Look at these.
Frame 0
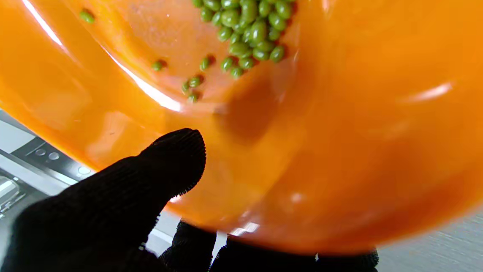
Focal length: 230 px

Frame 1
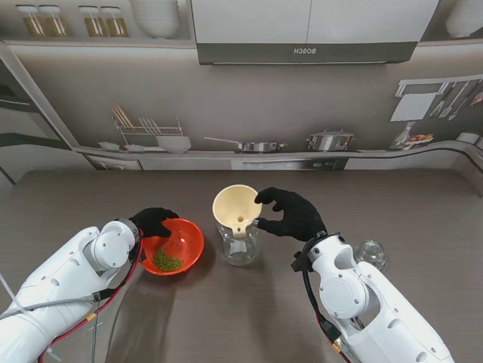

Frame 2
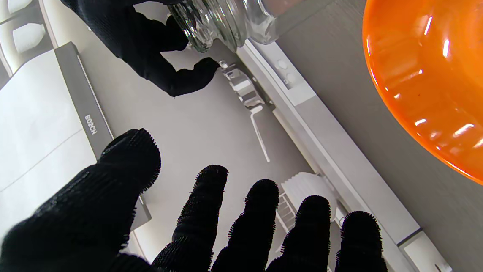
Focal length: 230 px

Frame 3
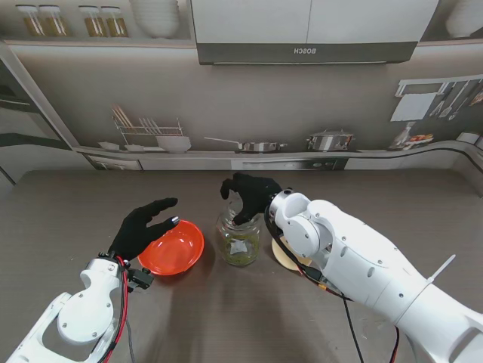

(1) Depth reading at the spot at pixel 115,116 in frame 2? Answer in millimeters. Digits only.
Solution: 506
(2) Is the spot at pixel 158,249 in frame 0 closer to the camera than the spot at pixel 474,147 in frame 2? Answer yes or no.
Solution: no
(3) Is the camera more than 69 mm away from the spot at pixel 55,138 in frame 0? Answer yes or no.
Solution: yes
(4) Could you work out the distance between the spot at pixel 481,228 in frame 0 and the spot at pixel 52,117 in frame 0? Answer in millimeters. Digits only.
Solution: 232
